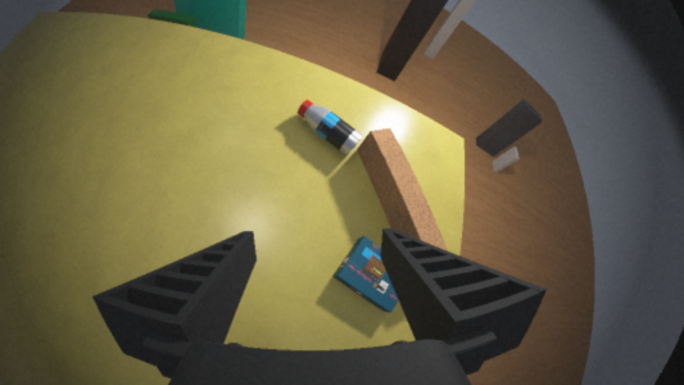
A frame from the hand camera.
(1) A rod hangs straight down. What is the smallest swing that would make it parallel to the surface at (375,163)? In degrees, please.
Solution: 0
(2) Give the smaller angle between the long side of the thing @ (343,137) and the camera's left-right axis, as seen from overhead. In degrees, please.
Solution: 34
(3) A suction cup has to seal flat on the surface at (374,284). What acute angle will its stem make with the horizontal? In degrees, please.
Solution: 90
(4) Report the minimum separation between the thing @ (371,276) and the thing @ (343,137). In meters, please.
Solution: 0.13
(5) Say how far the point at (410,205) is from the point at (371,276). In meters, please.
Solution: 0.11
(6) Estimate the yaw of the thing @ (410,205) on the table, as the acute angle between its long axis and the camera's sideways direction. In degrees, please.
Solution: 67
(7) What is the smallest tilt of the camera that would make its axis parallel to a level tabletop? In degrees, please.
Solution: 62
